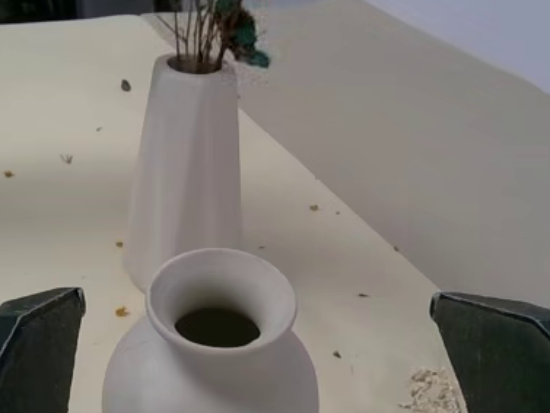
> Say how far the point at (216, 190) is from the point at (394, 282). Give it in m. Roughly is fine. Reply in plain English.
The direct distance between the point at (216, 190) and the point at (394, 282) works out to 0.16 m.
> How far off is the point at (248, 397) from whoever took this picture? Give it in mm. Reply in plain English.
The point at (248, 397) is at a depth of 168 mm.
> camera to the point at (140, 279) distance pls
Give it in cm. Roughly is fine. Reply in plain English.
The point at (140, 279) sits 35 cm from the camera.
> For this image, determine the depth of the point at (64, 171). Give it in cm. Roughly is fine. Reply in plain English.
The point at (64, 171) appears at a camera distance of 47 cm.
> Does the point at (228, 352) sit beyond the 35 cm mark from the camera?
nope
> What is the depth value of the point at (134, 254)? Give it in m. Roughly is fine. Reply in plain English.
The point at (134, 254) sits 0.35 m from the camera.
